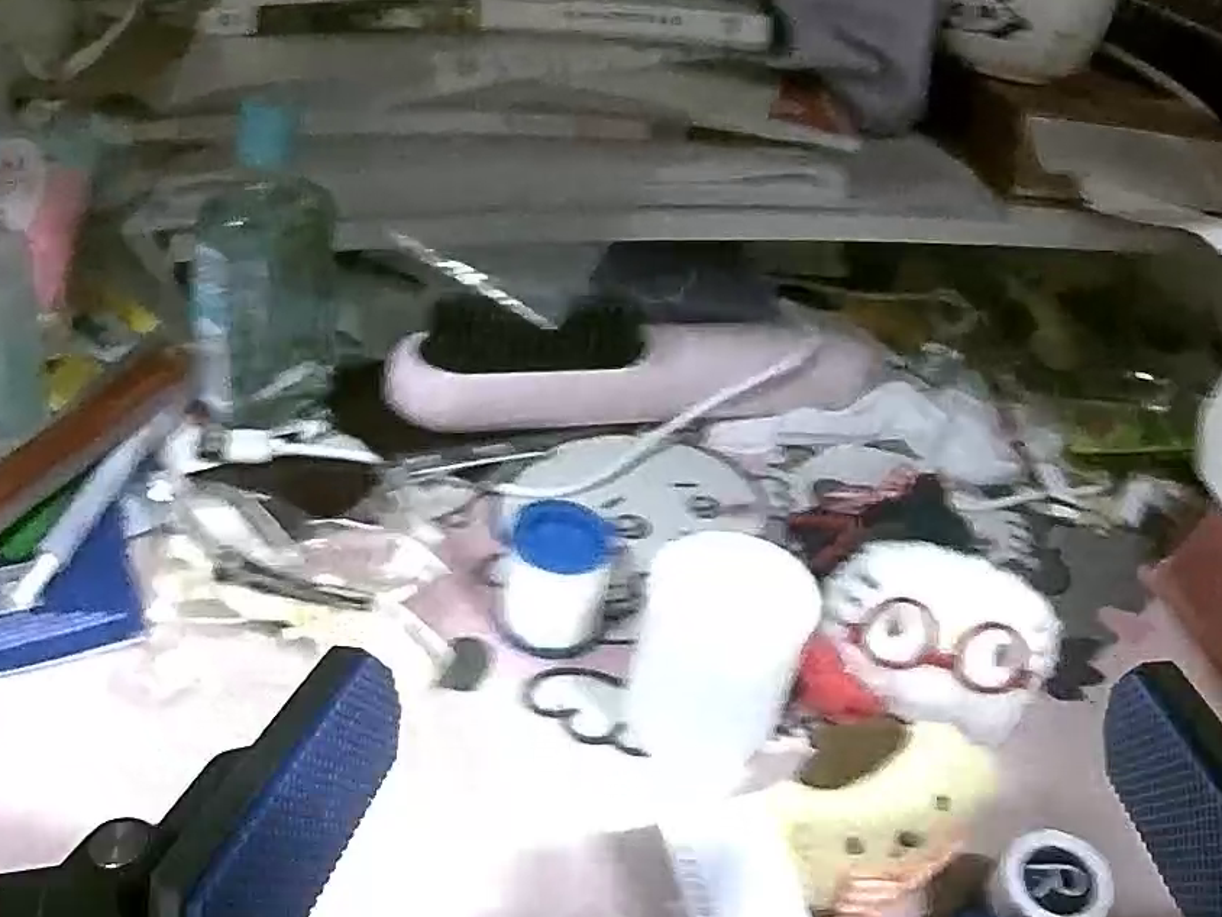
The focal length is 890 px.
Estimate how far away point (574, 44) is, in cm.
35.3
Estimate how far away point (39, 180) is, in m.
0.24
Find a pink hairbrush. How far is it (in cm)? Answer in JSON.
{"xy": [597, 370], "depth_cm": 31.6}
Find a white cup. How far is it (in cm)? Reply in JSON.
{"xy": [715, 659], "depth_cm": 19.5}
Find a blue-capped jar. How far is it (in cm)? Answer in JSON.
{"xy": [558, 577], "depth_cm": 22.1}
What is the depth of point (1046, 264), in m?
0.48
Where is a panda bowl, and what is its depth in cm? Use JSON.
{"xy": [1024, 12], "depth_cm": 38.9}
